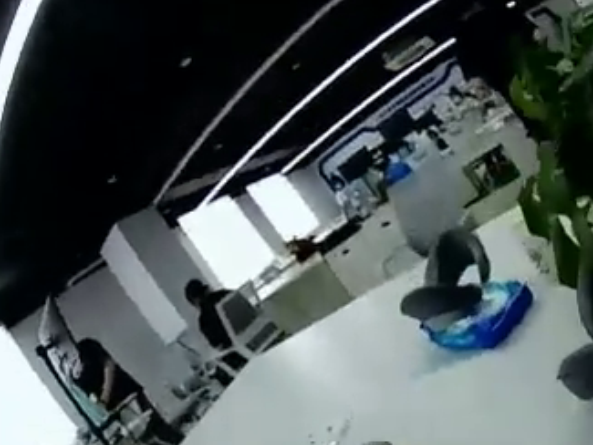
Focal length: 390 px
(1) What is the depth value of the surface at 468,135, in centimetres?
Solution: 277.6 cm
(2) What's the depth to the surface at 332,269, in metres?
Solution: 3.000 m
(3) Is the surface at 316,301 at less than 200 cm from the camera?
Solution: Nope
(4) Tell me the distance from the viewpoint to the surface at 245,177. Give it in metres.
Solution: 6.011 m
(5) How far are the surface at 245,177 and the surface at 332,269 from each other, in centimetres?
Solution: 337.8 cm
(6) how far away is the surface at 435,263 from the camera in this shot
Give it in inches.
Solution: 22.6 in
